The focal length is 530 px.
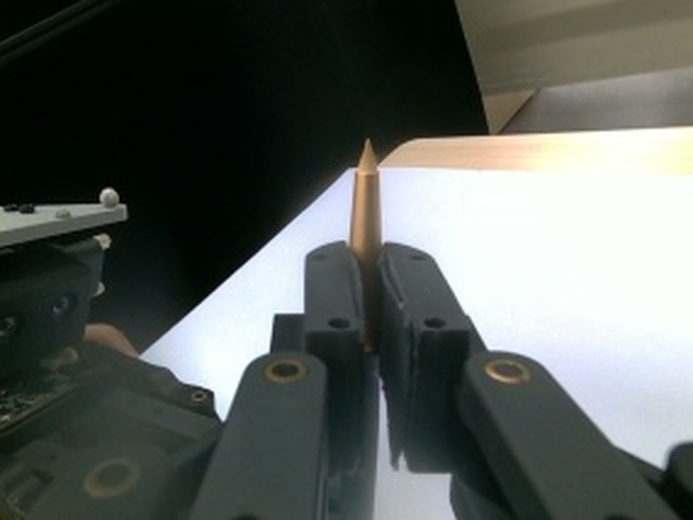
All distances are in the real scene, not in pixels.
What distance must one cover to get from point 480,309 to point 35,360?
0.283 m

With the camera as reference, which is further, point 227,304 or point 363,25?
point 363,25

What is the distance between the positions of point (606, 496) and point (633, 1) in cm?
160.4

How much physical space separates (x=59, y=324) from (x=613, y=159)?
0.464 meters

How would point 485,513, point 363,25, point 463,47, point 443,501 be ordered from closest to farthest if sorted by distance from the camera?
point 485,513, point 443,501, point 463,47, point 363,25

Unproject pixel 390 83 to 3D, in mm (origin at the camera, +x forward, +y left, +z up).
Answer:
(1529, -124, 511)

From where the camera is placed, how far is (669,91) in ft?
5.671

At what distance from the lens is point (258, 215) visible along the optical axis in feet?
5.273

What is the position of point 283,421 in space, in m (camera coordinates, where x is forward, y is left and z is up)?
(0.060, 0.007, -0.018)

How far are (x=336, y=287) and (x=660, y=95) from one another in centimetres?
200.3

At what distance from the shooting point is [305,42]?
1.604m

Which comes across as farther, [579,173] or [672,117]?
[672,117]

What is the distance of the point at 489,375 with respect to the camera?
0.230 feet

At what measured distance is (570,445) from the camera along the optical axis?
5.7 cm

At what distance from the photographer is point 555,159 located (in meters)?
0.511

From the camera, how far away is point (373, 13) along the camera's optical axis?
1406 mm

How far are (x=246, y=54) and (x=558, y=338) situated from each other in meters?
1.446

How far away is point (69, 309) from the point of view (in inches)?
5.95

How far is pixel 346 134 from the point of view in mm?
1750

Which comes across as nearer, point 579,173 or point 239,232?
point 579,173

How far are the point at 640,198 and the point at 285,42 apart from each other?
142.8 cm

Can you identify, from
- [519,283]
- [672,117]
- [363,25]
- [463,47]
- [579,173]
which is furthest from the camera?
[672,117]

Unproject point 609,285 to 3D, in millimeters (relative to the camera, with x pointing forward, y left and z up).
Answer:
(334, -161, -16)
